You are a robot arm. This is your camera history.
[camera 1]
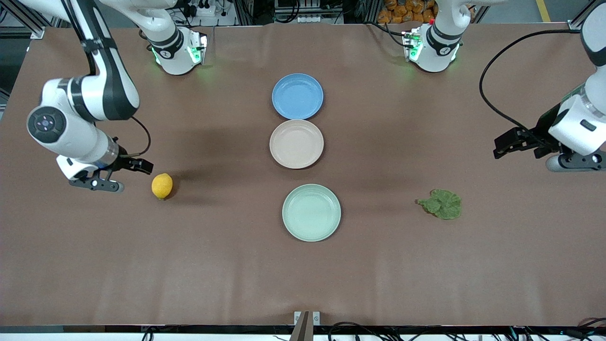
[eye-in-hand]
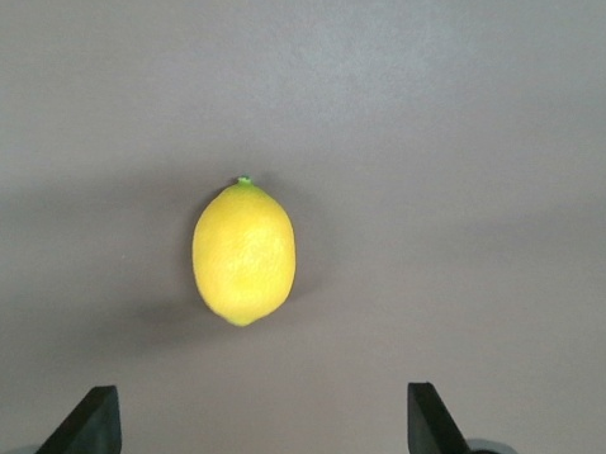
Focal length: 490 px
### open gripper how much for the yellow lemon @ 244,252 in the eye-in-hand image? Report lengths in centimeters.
7.0

